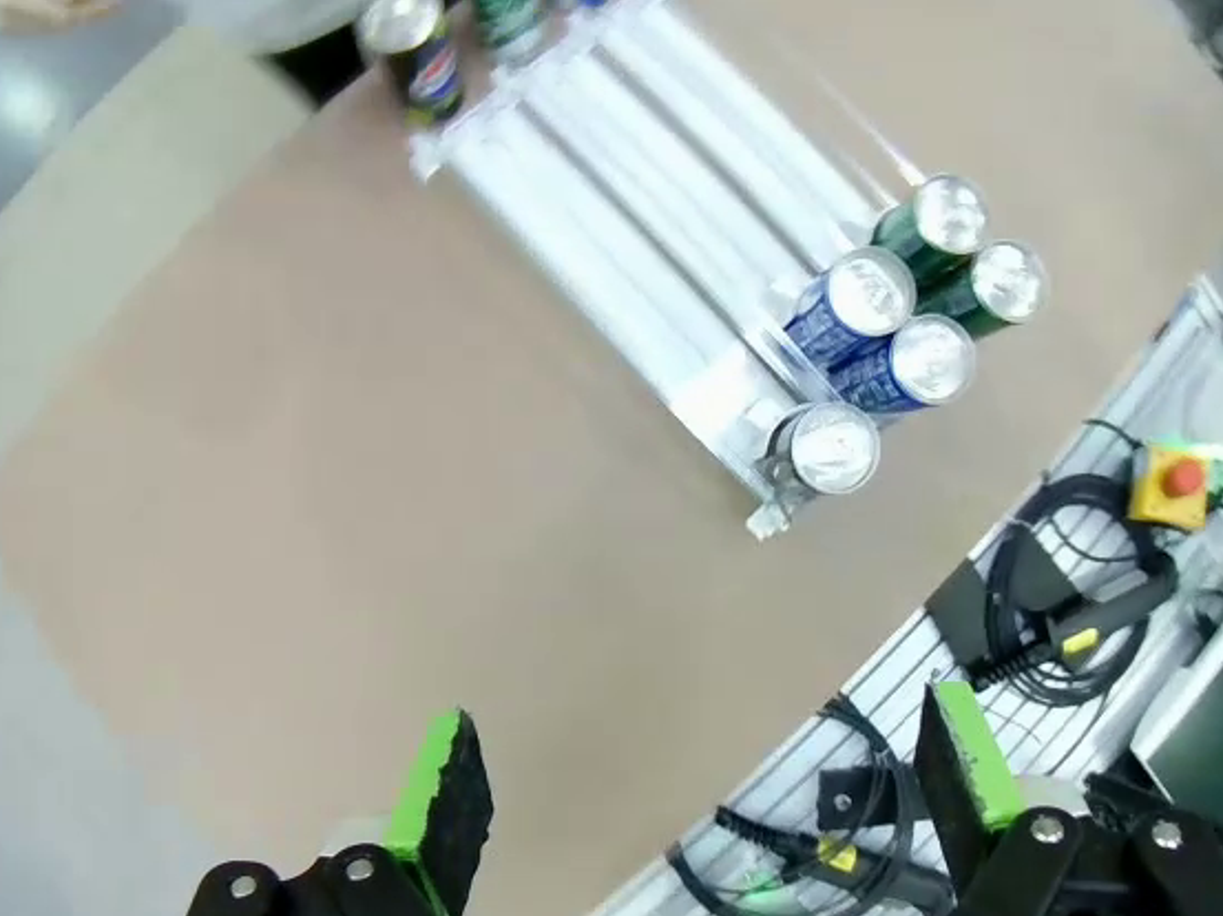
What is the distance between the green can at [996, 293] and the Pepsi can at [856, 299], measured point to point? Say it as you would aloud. nine centimetres
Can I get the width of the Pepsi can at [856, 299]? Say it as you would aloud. five centimetres
